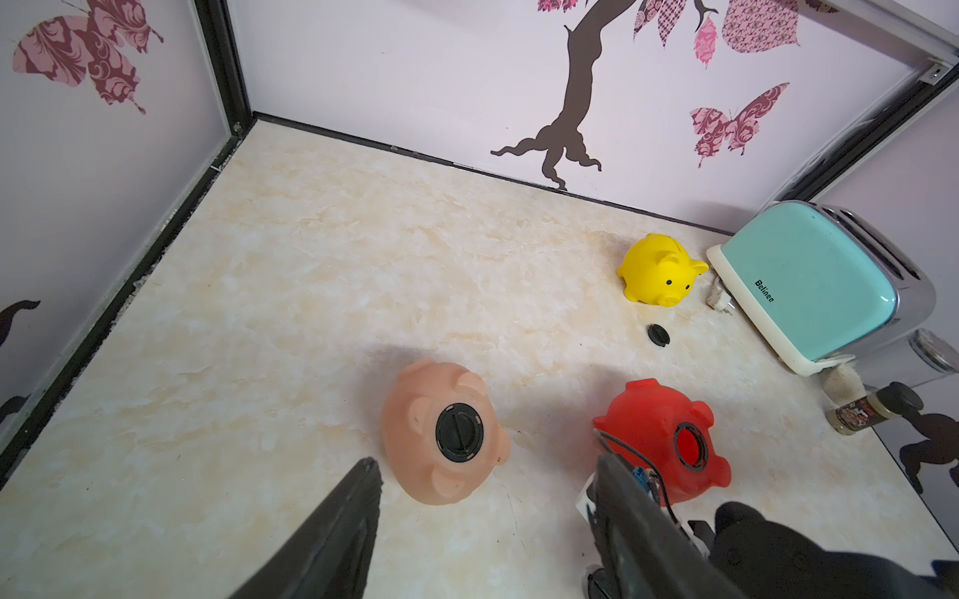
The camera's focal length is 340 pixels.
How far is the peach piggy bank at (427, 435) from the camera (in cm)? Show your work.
True size ≈ 9.8 cm
Opposite edges: (386, 455), (492, 406)
Apparent size = √((492 - 386)² + (455 - 406)²) = 117 px
Distance from the camera = focal length · true size / apparent size = 340 · 9.8 / 117 = 28.5 cm
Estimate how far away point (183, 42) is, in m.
0.455
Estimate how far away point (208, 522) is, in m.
0.277
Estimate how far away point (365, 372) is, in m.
0.384
